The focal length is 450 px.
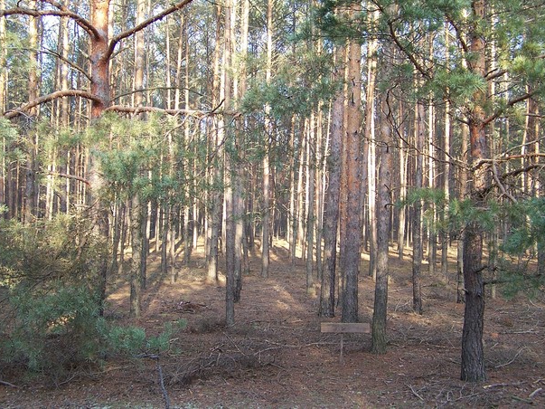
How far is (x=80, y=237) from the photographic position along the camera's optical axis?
6803 millimetres

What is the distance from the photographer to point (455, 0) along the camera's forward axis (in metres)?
5.26

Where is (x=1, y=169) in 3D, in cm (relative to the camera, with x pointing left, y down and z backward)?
(432, -56, -727)

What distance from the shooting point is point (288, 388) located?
24.0ft

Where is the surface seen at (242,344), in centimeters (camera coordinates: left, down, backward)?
(62, 290, -936)

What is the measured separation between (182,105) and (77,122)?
10.5 meters

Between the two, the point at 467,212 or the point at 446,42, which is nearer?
the point at 467,212

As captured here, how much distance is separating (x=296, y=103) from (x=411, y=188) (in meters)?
2.23

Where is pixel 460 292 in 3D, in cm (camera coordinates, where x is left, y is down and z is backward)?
(-636, 298, -1512)

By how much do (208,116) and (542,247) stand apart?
5310 millimetres

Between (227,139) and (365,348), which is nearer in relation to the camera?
(227,139)

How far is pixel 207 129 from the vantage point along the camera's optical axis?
9.28m

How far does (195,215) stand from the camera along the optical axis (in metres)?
25.9

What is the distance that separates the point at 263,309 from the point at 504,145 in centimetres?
932

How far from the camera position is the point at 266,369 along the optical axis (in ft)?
27.2

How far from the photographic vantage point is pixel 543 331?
1033cm

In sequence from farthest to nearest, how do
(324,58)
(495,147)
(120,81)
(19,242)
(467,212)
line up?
(120,81), (495,147), (324,58), (19,242), (467,212)

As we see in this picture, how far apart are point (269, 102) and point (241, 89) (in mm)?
6710

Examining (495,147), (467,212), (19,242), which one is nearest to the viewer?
(467,212)

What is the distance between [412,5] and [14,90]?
24455 mm

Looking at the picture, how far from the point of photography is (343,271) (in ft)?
40.8

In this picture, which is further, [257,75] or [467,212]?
[257,75]

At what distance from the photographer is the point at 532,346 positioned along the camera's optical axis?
357 inches
